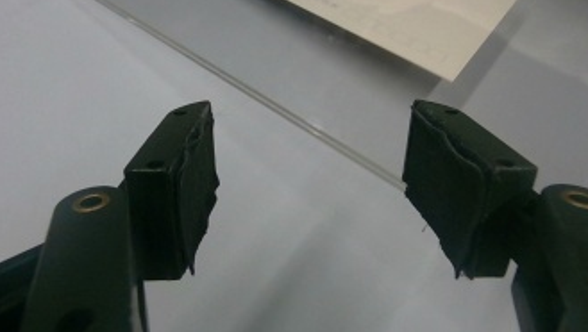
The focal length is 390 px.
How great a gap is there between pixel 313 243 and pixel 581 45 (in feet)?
0.787

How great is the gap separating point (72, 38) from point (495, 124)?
22.5 centimetres

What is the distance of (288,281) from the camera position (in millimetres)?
143

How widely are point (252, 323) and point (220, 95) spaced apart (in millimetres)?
106

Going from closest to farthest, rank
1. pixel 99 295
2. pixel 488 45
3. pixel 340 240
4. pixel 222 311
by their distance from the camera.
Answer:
pixel 99 295, pixel 222 311, pixel 340 240, pixel 488 45

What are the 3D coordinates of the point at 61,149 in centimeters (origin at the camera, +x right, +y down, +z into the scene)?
(-9.7, -0.7, 15.8)

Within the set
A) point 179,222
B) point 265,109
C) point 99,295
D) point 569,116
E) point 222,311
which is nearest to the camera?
point 99,295

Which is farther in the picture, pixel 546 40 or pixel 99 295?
pixel 546 40

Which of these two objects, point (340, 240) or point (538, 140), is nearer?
point (340, 240)

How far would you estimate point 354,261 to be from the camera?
5.96 inches

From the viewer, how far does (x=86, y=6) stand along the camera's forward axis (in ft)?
0.688

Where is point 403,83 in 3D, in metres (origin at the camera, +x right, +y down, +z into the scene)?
(0.059, -0.046, 0.211)

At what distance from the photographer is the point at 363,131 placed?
0.188 meters

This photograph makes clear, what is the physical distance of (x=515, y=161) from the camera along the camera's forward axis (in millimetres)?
78

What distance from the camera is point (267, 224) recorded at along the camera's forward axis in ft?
0.506

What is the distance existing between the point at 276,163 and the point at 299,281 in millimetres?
52

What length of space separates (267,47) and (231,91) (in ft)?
0.130

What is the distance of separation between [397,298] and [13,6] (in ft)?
0.788

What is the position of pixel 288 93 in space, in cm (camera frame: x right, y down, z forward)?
(-0.3, -3.7, 19.4)

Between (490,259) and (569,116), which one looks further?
(569,116)

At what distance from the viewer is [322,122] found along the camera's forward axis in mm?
187

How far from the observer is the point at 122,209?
0.235ft

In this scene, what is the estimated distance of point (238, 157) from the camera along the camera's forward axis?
16.9 centimetres
